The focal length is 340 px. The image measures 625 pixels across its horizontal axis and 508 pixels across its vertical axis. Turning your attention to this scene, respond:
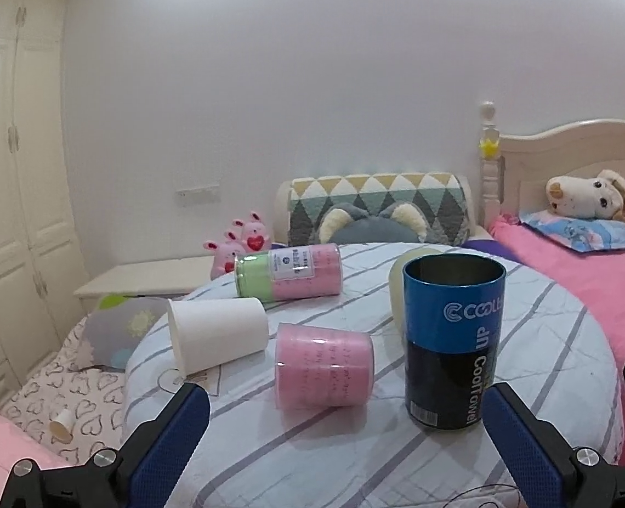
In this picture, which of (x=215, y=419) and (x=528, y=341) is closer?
(x=215, y=419)

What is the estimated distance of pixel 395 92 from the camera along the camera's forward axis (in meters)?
1.228

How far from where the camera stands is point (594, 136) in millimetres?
1039

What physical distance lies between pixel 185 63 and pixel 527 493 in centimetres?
173.9

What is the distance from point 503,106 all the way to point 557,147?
296mm

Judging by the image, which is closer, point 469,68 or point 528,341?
point 528,341

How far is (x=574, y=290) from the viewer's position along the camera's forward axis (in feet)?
2.141

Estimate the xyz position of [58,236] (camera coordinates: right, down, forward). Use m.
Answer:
(-1.500, -0.149, 1.585)

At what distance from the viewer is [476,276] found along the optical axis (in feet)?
0.674

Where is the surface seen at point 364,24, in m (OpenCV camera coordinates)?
(0.188, -0.955, 1.157)

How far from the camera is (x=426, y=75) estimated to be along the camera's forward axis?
1.179 meters

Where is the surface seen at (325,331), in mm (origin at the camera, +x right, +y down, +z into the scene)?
(10, 57, 244)

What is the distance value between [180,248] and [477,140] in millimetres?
1470

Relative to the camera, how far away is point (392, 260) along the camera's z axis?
541mm

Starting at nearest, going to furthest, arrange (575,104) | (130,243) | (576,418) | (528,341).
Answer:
(576,418) < (528,341) < (575,104) < (130,243)

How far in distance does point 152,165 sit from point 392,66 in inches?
47.21

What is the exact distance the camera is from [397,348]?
305 millimetres

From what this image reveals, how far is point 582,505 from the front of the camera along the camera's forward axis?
37mm

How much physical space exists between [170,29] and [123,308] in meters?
1.309

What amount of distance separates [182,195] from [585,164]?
1867 millimetres

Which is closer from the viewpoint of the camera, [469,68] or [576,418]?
[576,418]

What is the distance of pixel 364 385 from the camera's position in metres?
0.215

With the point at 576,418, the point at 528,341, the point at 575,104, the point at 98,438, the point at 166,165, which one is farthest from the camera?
the point at 166,165
